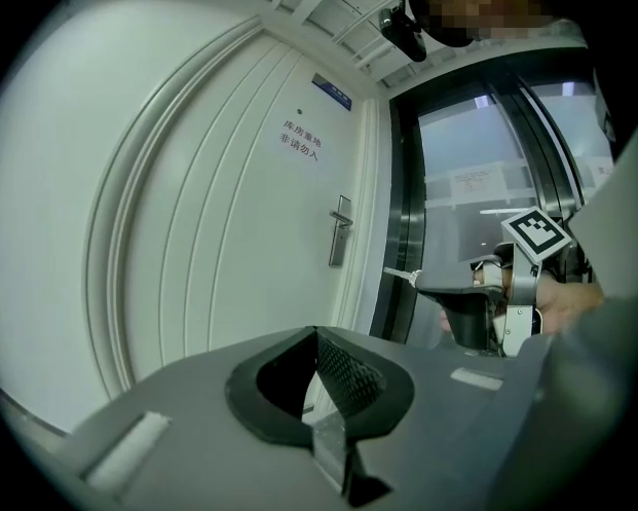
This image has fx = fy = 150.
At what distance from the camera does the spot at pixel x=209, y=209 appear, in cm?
Close to 38.8cm.

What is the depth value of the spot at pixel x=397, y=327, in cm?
Looks like 82.9cm.

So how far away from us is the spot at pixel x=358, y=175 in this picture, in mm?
It's roughly 741mm from the lens.

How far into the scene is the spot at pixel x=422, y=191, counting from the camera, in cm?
Approximately 83.9cm.

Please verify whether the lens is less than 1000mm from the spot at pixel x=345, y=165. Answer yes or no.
yes

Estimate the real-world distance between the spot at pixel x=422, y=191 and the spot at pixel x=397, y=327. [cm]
Around 85.6cm.

